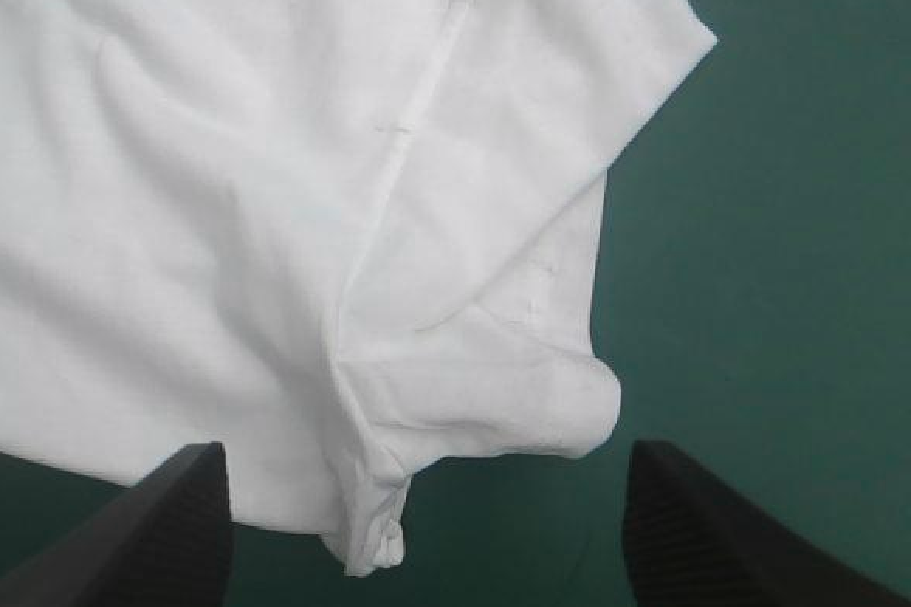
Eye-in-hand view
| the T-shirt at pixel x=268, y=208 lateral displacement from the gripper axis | Left 0.050 metres |
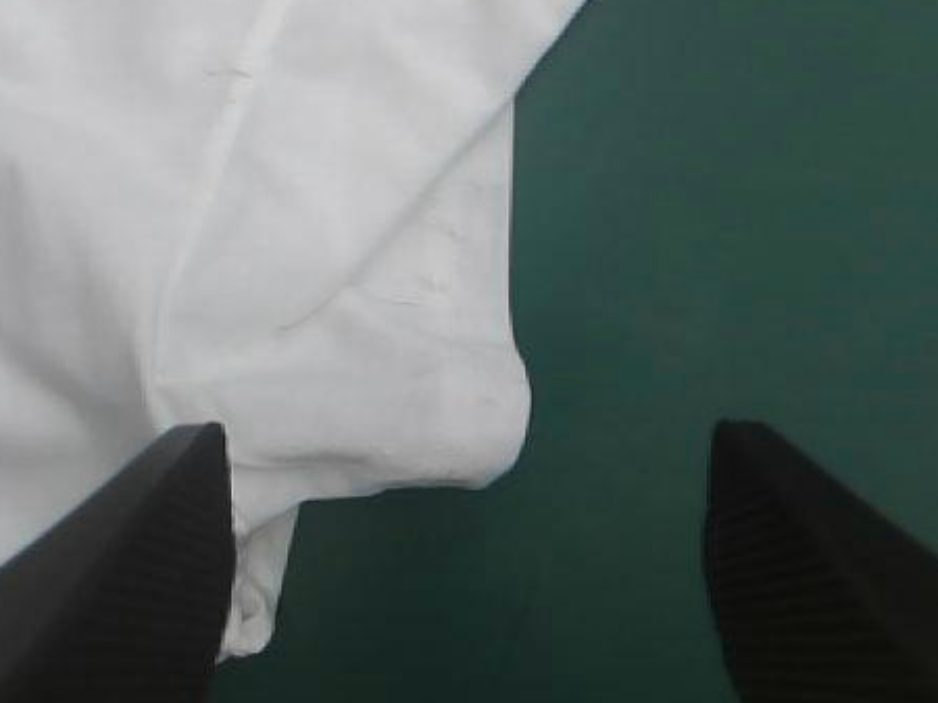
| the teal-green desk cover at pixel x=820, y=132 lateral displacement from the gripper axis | Right 0.099 metres |
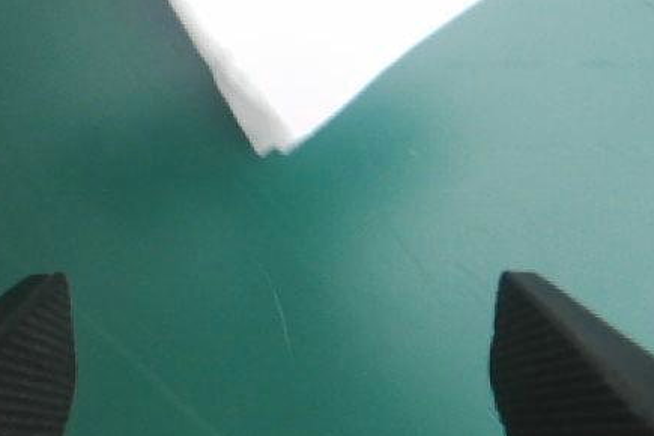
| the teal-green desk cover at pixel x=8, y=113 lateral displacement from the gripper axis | Left 0.064 metres |
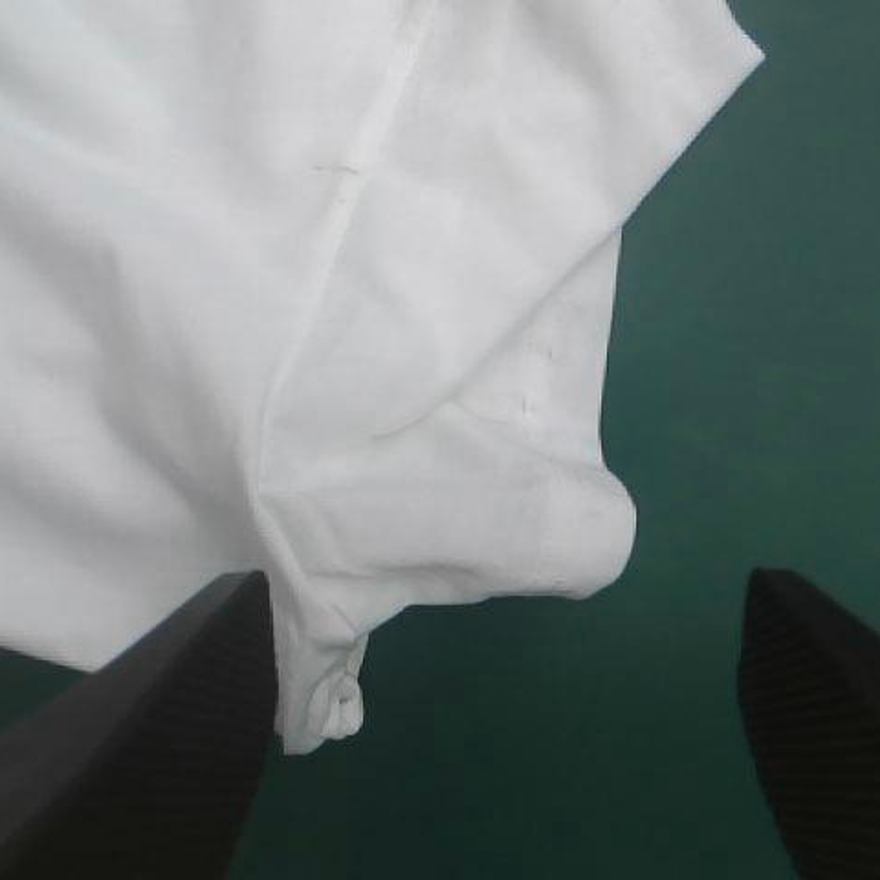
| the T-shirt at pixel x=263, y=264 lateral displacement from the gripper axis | Left 0.058 metres |
